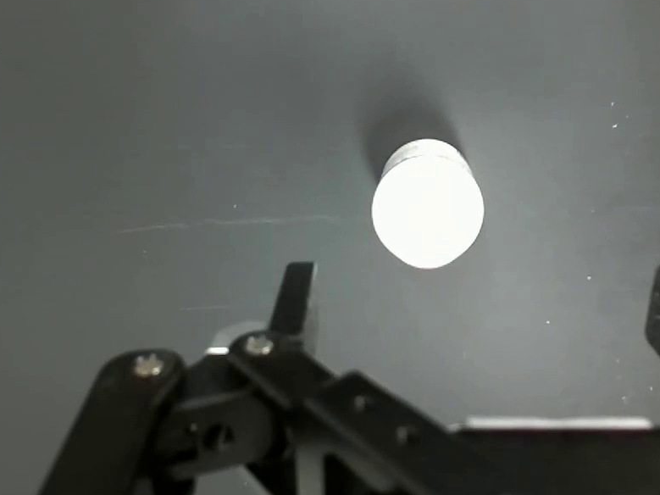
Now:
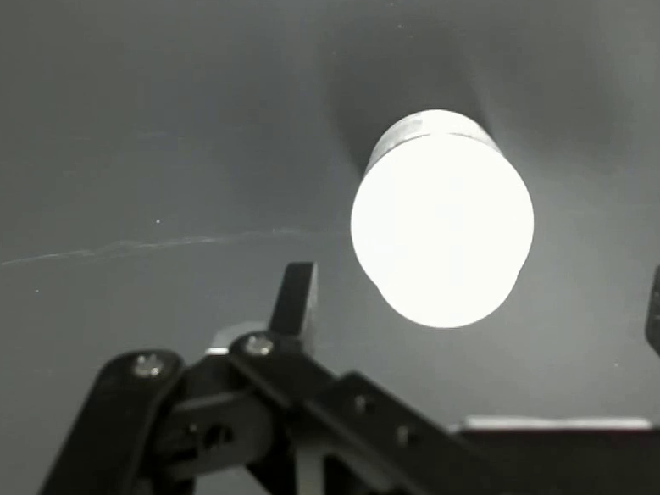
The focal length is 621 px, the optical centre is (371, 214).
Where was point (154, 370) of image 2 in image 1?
on the gripper
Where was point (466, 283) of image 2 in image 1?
[441, 246]
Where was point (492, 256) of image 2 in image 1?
[457, 231]
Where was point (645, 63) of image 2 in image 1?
[570, 114]
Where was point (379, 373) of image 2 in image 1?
[383, 322]
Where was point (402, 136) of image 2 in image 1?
[405, 155]
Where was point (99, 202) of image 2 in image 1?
[194, 191]
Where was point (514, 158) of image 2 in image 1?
[482, 174]
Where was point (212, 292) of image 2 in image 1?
[268, 259]
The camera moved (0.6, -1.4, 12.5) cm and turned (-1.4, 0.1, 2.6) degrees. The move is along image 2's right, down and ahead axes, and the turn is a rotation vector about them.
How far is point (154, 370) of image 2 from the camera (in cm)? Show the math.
In image 1: it moves with the camera, so can't triangulate
Estimated depth ~ 10.6 cm
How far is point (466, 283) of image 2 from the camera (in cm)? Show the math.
In image 1: (441, 246)
Lens distortion: small
Without the rotation = (441, 246) rotated by (1.4, -0.1, -2.6) degrees = (441, 228)
Disparity in y = 228 - 283 = -55 px
Pixels from centre = 228 - 214 = 14 px
Depth = (focal length * move down - pixels from centre * move ahead) / disparity = (621 * (-1.4) - 14 * 12.5) / (-55) = (-869.4 - 175) / (-55) = -1044.4 / (-55) = 19.0 cm
